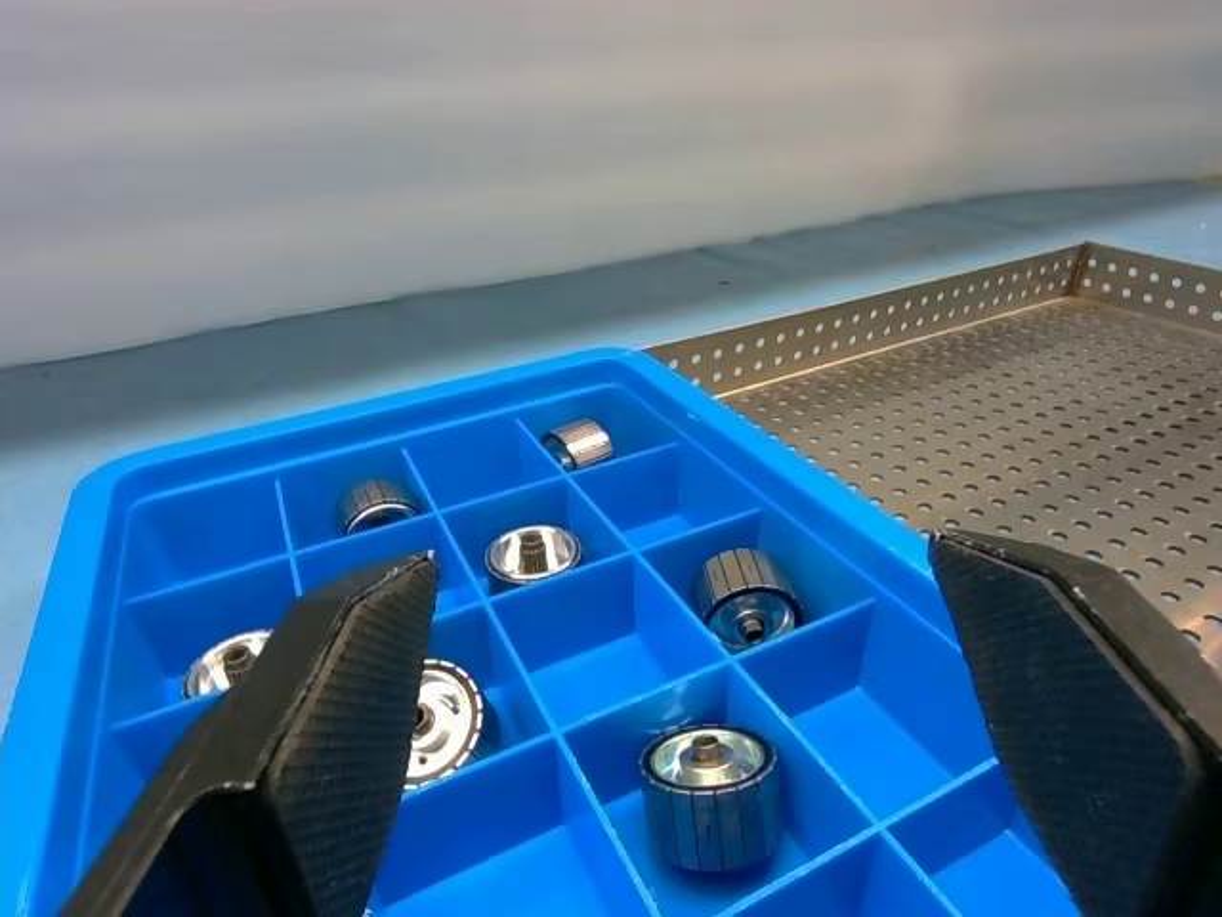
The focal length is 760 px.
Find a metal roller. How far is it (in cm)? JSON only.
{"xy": [715, 820], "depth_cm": 17.4}
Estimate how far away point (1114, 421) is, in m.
0.39
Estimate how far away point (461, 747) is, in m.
0.19
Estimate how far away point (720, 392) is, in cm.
43.7
